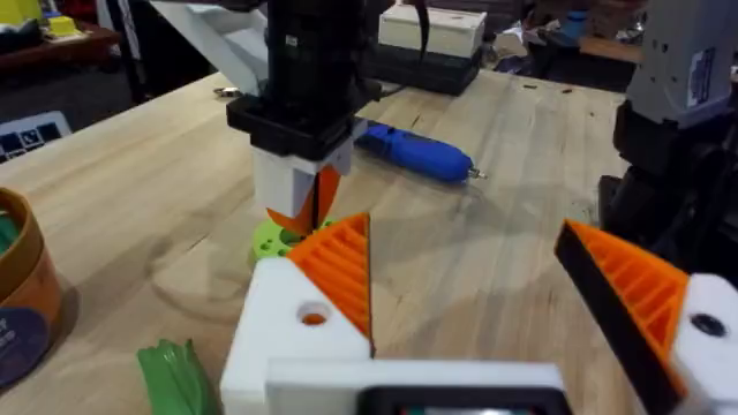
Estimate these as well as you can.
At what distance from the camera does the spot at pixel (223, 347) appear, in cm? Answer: 32.9 cm from the camera.
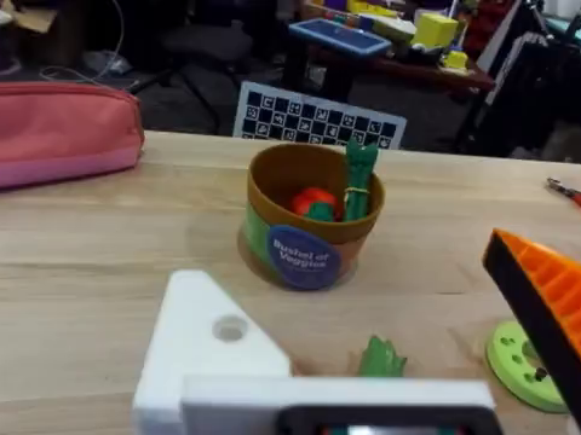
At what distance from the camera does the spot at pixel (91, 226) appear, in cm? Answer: 46.7 cm from the camera.
